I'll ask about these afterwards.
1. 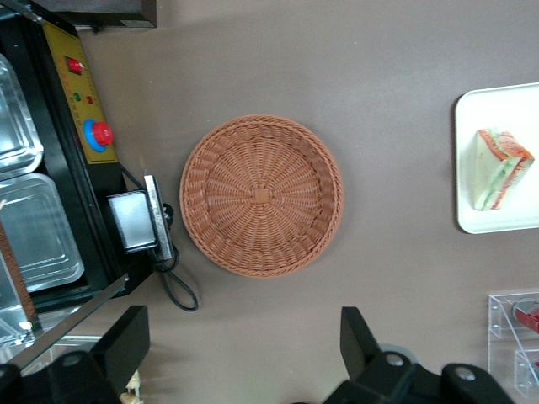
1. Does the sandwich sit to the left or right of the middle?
right
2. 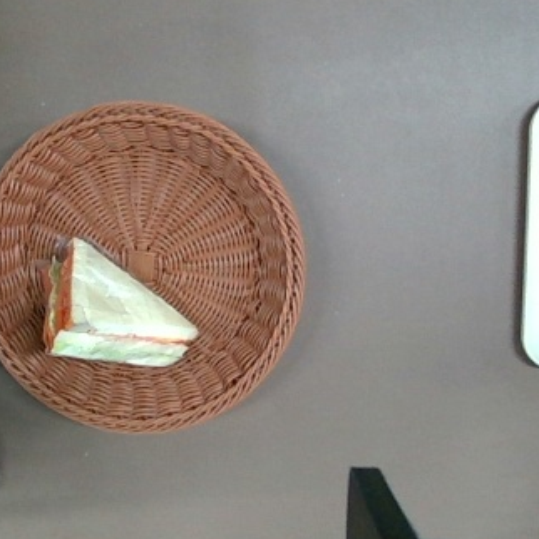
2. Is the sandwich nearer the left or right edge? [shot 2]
left
